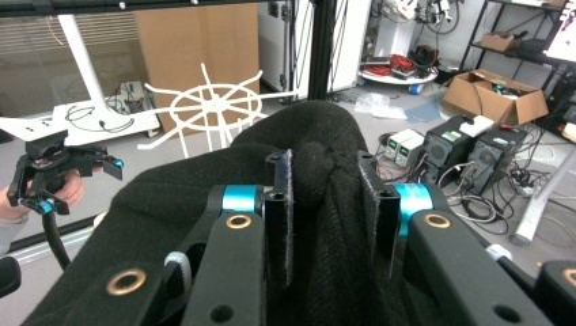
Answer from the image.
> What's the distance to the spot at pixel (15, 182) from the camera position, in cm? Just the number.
40.4
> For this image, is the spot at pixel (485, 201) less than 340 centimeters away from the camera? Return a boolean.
True
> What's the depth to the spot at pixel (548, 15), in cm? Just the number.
241.9
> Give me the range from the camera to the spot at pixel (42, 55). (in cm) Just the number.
222.7
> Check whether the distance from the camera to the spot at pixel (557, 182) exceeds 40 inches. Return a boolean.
True
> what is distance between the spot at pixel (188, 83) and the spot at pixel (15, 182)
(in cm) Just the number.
169.3
